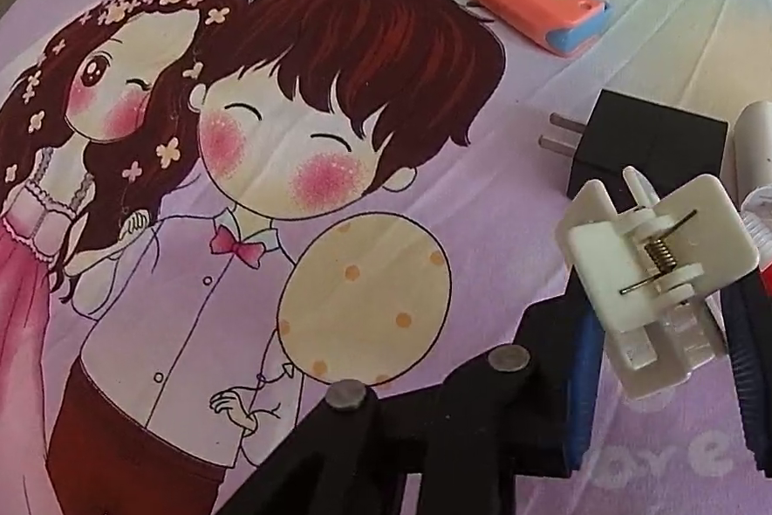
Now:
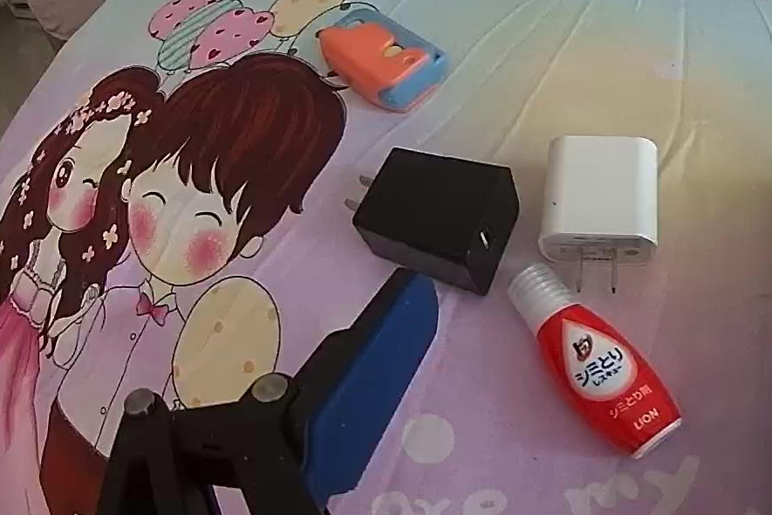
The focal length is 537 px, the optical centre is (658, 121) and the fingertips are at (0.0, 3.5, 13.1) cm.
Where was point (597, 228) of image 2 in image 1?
out of view
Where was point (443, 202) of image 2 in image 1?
[679, 148]
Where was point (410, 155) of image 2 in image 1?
[623, 99]
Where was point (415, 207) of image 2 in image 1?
[646, 149]
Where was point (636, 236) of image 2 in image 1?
out of view
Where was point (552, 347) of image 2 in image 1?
out of view
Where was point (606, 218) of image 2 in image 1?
out of view
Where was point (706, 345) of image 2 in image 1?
out of view
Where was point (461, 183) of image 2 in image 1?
[692, 132]
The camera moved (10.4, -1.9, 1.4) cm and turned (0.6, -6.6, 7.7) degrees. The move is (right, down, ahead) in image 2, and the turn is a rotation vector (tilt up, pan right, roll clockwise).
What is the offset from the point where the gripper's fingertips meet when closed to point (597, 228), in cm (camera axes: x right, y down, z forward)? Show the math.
In image 1: out of view, so can't triangulate
Depth by eye: about 18.0 cm
Right of the camera = (x - centre x) * depth / focal length = (597 - 658) * 18.0 / 537 = -2.0 cm
Down from the camera = (y - centre y) * depth / focal length = (228 - 121) * 18.0 / 537 = 3.6 cm
Offset = (right, down, depth) - fingertips = (-2.0, 3.6, 18.0) - (0.0, 3.5, 13.1) = (-2.0, 0.1, 4.9) cm
Is that point where the fingertips would close? no
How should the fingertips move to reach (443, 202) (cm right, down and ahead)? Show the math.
In image 1: (679, 148)
Lens distortion: small
With the camera's turn undone = (679, 148) rotated by (-0.6, 6.6, -7.7) degrees = (745, 147)
Parallax in x = 745 - 443 = 302 px
Pixels from centre = 745 - 658 = 87 px
Depth = (focal length * move right - pixels from centre * move ahead) / parallax = (537 * 10.4 - 87 * 1.4) / 302 = (5584.8 - 121.8) / 302 = 5463 / 302 = 18.1 cm
Right of the camera: about -7.8 cm
Down from the camera: about 2.9 cm
Offset = (right, down, depth) - fingertips = (-7.8, 2.9, 18.1) - (0.0, 3.5, 13.1) = (-7.8, -0.6, 5.0) cm
Is that point where the fingertips would close? no
